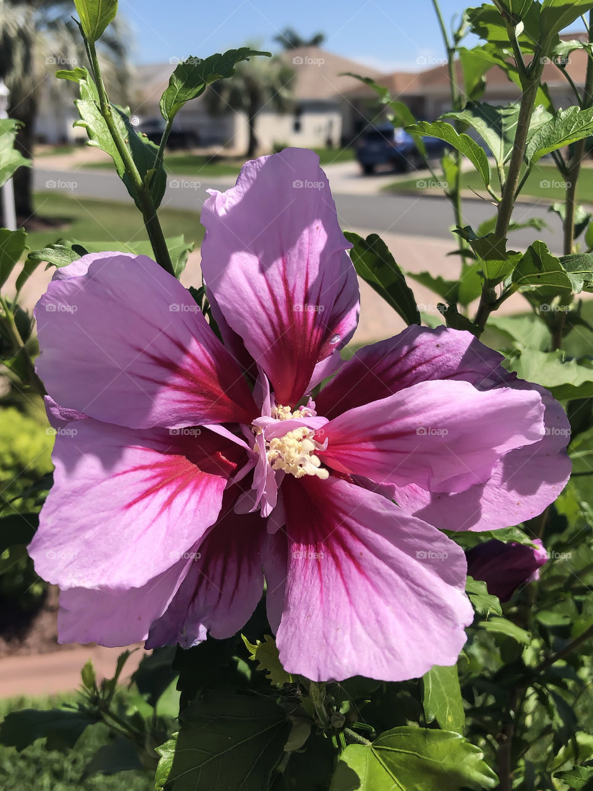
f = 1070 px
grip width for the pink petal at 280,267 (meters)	0.03
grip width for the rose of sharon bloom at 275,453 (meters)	0.10
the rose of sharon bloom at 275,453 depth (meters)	0.20
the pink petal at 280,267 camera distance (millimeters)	205
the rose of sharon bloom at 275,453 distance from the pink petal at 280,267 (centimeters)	4
